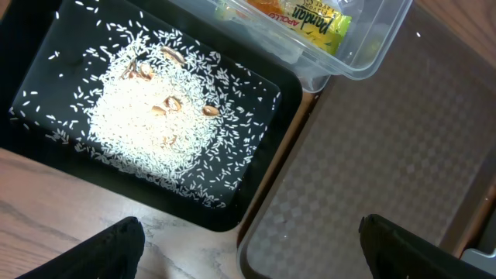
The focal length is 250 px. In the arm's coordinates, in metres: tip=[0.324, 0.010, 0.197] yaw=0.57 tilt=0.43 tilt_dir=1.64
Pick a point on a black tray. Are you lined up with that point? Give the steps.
Black tray: at (28, 142)
Where the gripper would land: (210, 154)
Error right in the picture ~ -0.184 m
Error up in the picture ~ 0.016 m
Picture right, in the arm's axes = (cos(yaw), sin(yaw)) = (cos(0.57), sin(0.57)) = (0.842, 0.540)
Picture up, in the arm's axes = (-sin(yaw), cos(yaw)) = (-0.540, 0.842)
Move = error right * picture right + error up * picture up = -0.184 * (0.842, 0.540) + 0.016 * (-0.540, 0.842) = (-0.164, -0.086) m
Goal = tip + move = (0.324, 0.010) + (-0.164, -0.086) = (0.160, -0.076) m
Length of the move = sqrt((-0.164)**2 + (-0.086)**2) = 0.185 m
Lined up (within 0.02 m)? 0.185 >= 0.02, so no
